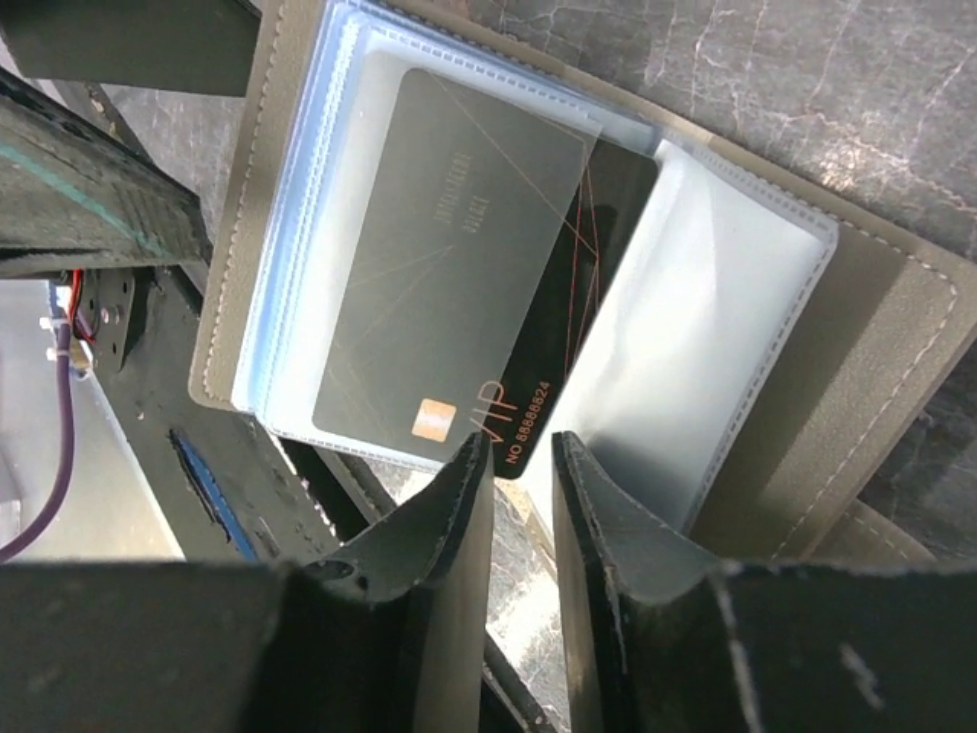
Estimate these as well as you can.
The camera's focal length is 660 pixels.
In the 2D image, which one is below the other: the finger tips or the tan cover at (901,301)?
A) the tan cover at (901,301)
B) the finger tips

B

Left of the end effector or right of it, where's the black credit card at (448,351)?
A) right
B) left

B

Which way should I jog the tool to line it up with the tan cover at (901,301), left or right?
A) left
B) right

B

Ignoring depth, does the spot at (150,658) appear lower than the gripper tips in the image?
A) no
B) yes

B

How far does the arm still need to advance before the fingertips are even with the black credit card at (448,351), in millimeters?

17 millimeters.

